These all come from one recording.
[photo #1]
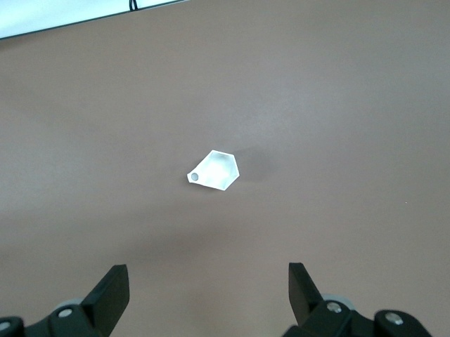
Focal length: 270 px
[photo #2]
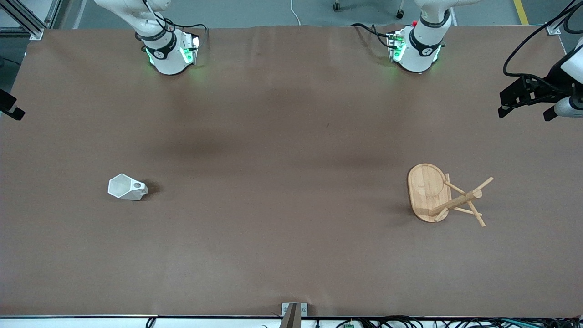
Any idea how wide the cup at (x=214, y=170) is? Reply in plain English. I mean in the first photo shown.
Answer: Somewhere near 10.0 cm.
